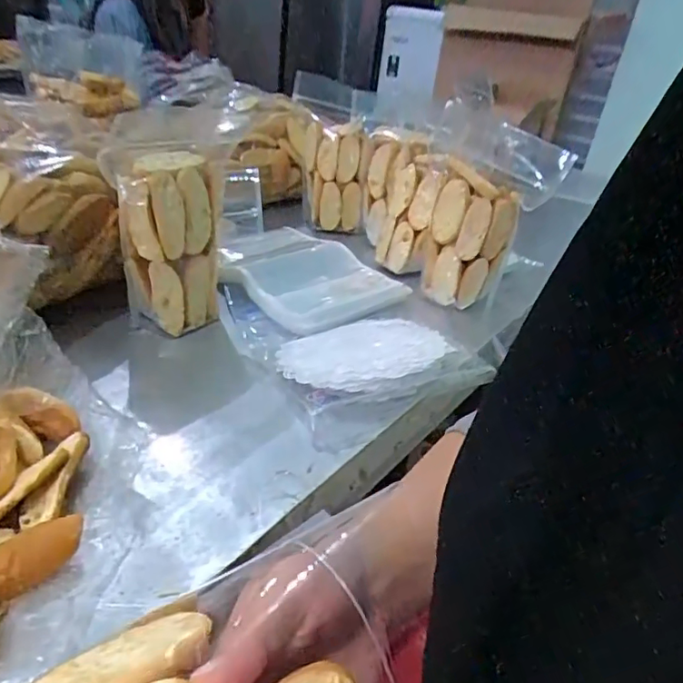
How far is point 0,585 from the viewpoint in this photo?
36.0 cm

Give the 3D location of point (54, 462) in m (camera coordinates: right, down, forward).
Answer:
(-0.225, 0.095, 0.424)

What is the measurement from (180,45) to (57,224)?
78.9cm

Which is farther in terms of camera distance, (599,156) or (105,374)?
(599,156)

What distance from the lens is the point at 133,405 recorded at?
0.545 meters

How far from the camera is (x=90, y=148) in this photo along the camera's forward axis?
0.679 metres

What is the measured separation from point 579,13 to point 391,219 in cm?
100.7

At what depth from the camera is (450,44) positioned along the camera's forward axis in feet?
4.406

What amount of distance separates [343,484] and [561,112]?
1.394m

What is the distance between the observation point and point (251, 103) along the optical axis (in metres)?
1.132

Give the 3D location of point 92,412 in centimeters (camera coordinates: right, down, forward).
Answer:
(-21.7, 6.2, 47.2)

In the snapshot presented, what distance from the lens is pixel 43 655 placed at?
32.9 centimetres

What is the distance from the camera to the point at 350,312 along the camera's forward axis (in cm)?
72.5

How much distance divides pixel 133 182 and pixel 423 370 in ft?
1.220

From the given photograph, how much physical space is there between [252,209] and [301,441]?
508mm

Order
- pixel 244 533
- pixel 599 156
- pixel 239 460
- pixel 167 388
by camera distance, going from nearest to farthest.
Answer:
pixel 244 533
pixel 239 460
pixel 167 388
pixel 599 156

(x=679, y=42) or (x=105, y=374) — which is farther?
(x=679, y=42)

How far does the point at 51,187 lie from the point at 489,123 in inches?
45.00

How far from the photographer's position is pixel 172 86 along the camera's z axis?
3.861 feet

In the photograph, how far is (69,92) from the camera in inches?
35.26

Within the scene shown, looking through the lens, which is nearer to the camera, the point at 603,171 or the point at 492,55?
the point at 492,55

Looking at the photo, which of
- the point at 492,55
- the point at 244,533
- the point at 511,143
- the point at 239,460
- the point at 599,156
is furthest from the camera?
the point at 599,156

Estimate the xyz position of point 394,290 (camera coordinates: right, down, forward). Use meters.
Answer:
(0.076, -0.074, 0.780)
